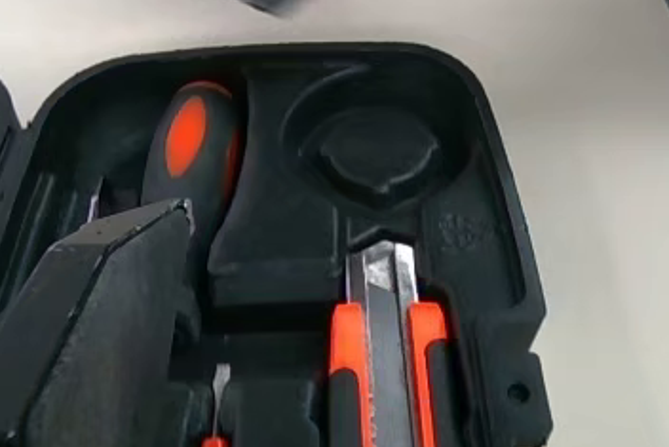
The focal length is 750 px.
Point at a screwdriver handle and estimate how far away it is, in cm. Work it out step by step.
Location: (196, 143)
Endpoints: (148, 158), (233, 186)
Size in pixels = √((233 − 148)² + (186 − 158)²) = 89 px
Real size ≈ 2.7 cm
Depth = focal length × real size / size in pixels = 750 × 2.7 / 89 = 22.8 cm
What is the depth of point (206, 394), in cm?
17.3
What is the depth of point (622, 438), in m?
0.186
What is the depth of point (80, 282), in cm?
7.3
